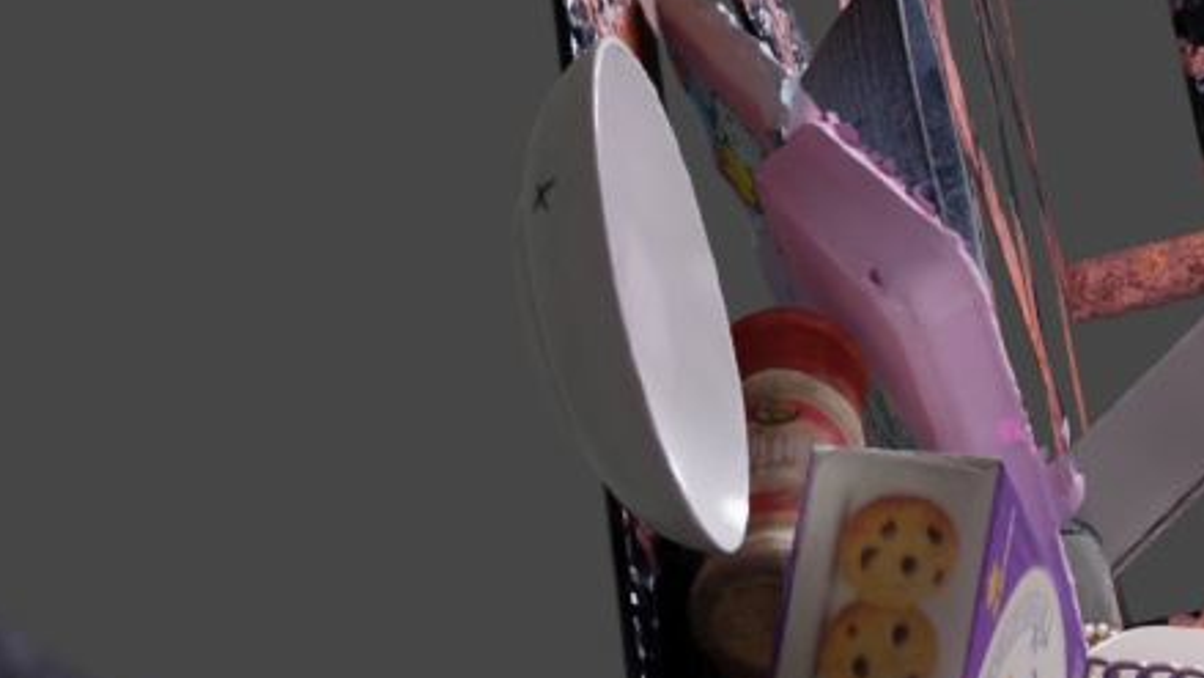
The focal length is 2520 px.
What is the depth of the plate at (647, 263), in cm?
50.1
